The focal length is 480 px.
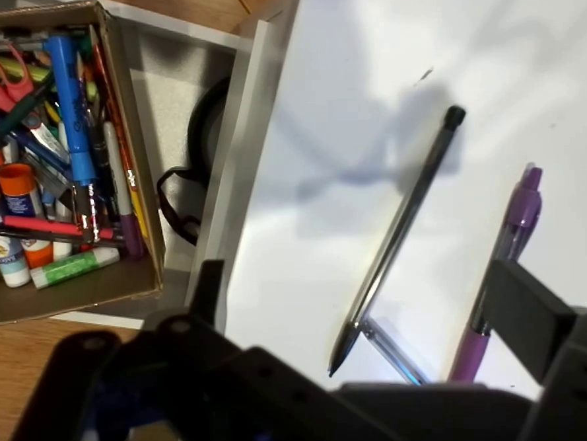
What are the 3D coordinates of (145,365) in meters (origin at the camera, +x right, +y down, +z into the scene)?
(-0.034, 0.033, 0.109)

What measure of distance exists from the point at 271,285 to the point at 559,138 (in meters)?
0.155

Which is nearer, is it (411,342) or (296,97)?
(296,97)

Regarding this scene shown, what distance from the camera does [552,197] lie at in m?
0.250

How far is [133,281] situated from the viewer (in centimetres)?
43.2

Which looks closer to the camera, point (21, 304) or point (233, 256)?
point (233, 256)

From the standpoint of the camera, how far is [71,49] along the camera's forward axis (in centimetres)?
39.6

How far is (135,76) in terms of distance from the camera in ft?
1.804

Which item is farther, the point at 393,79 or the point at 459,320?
the point at 459,320

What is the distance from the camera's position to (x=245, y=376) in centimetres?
9.0

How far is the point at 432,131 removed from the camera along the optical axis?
227 millimetres

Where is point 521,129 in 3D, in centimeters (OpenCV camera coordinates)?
(10.7, -4.3, 23.6)

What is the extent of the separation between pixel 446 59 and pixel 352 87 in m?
0.044

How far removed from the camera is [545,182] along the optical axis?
24.7 cm

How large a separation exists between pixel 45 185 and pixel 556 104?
39.9cm

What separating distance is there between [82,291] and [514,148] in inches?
14.47

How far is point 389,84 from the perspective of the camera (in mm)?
216
